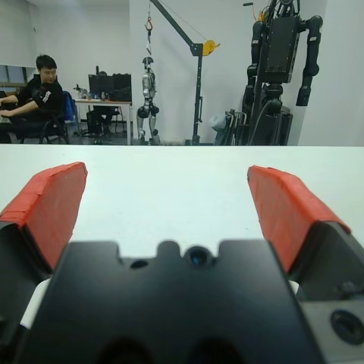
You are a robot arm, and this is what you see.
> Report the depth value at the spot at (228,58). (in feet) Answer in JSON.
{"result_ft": 9.2}
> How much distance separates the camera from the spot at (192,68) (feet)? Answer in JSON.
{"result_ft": 9.2}
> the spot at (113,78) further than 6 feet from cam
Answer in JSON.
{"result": true}
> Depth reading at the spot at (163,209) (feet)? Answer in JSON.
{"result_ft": 1.0}
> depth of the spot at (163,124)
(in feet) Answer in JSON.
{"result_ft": 10.1}
